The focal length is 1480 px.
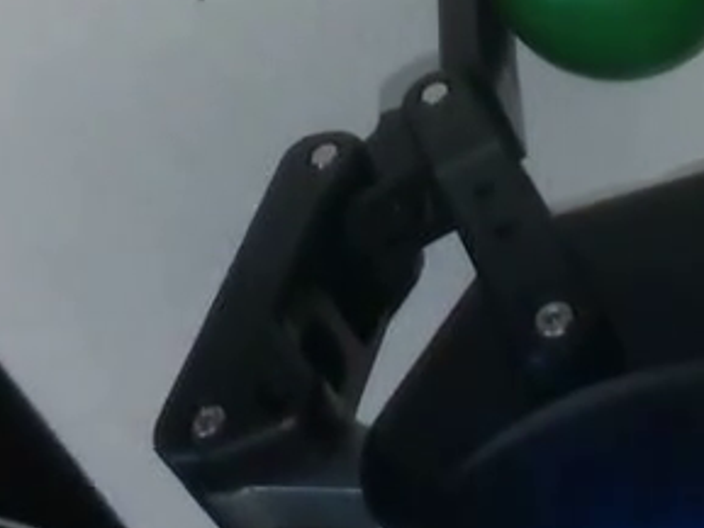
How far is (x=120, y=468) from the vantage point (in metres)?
0.693

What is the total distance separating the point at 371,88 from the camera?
498mm

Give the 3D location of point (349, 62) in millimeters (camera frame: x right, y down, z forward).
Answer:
(-1, -68, 492)

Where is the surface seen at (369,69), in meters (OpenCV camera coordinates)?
(0.006, -0.065, 0.493)

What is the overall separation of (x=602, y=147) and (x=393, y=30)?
81 mm

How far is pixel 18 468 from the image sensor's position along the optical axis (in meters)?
0.755

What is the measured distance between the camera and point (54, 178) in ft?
1.856

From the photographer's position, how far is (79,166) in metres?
0.559

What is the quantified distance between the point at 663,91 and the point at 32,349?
307mm

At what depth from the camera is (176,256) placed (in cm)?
58.1

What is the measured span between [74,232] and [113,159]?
4.7 cm

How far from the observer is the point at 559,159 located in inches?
19.68

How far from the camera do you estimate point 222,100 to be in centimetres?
51.8

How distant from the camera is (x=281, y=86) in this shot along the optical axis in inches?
19.96

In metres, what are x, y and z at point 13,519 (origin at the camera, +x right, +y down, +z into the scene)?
(-0.177, 0.133, 0.806)

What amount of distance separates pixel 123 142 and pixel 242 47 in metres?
0.070
